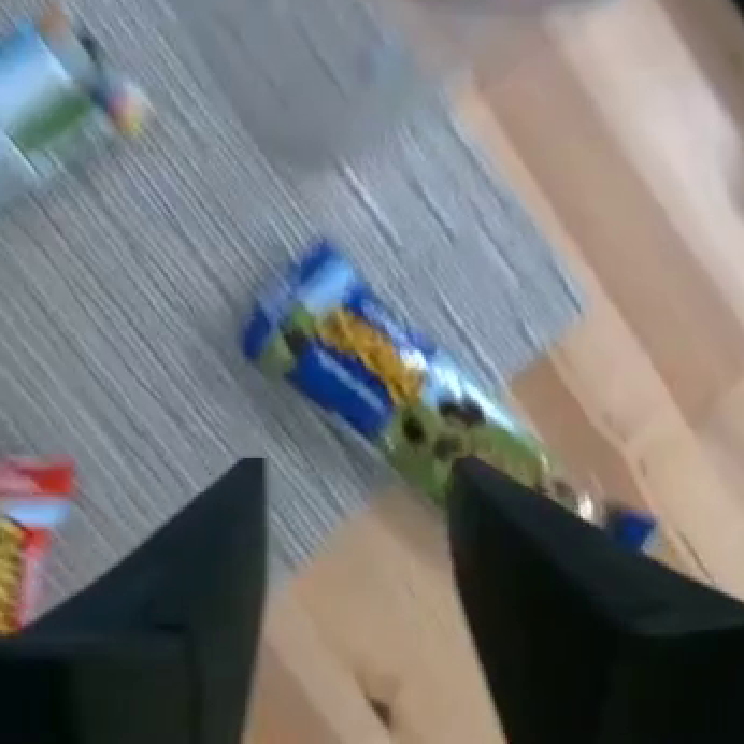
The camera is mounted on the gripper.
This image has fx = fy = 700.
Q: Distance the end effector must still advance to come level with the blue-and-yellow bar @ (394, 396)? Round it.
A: 8 centimetres.
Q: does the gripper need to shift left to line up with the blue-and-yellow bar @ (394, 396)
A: Nope.
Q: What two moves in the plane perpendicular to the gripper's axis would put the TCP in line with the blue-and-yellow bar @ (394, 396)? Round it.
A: Right by 2 centimetres / down by 2 centimetres.
